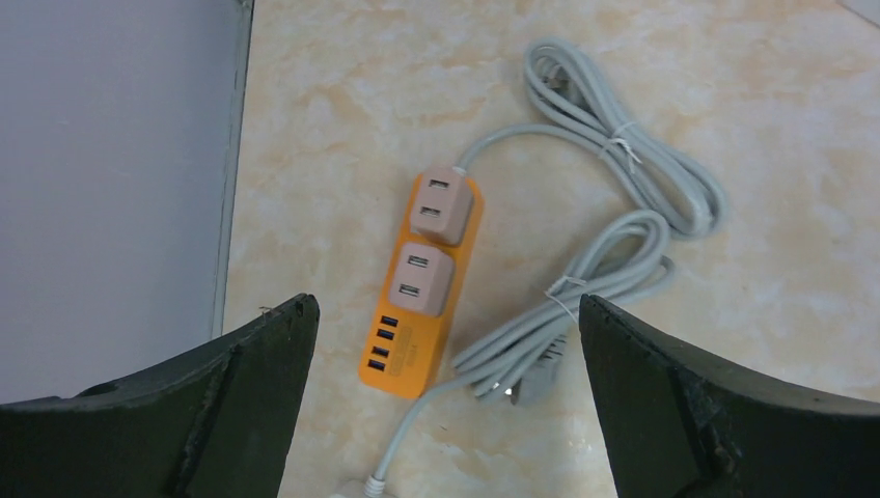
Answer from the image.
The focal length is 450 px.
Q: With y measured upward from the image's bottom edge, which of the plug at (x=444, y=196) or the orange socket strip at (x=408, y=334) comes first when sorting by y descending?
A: the plug
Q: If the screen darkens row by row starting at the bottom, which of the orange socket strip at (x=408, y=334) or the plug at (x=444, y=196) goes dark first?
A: the orange socket strip
